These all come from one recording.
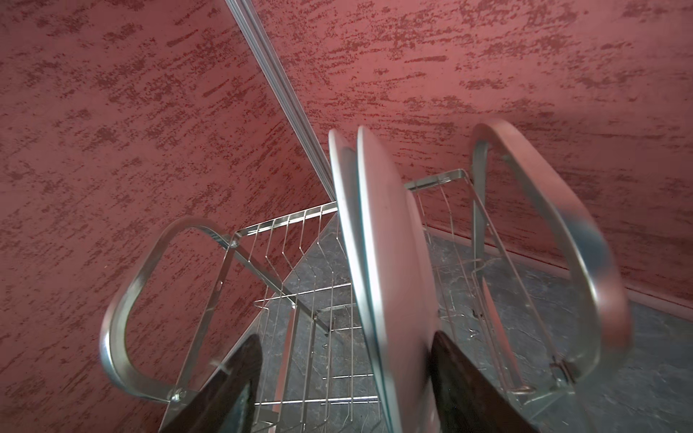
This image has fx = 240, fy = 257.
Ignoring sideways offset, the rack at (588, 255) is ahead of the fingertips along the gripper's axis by two centimetres.
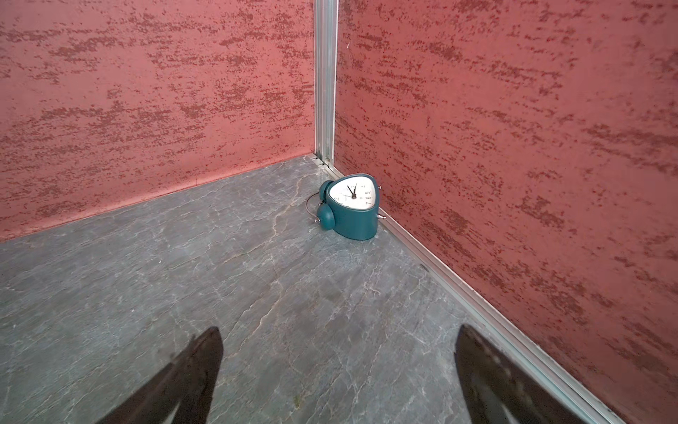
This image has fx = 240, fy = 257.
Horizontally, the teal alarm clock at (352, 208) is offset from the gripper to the right.
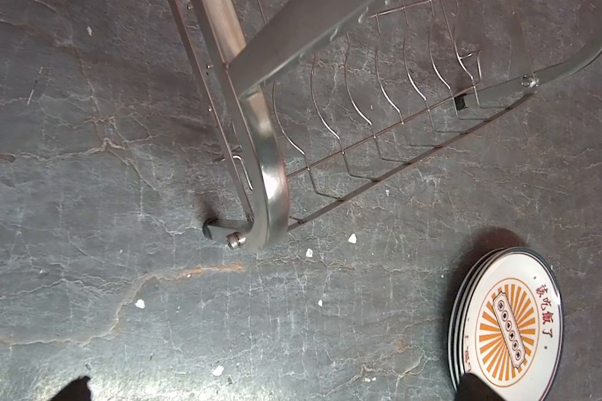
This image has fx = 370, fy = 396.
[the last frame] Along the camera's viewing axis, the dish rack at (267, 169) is fifteen centimetres out.
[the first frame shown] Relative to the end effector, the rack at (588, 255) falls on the right.
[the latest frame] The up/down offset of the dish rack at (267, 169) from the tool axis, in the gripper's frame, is three centimetres up.
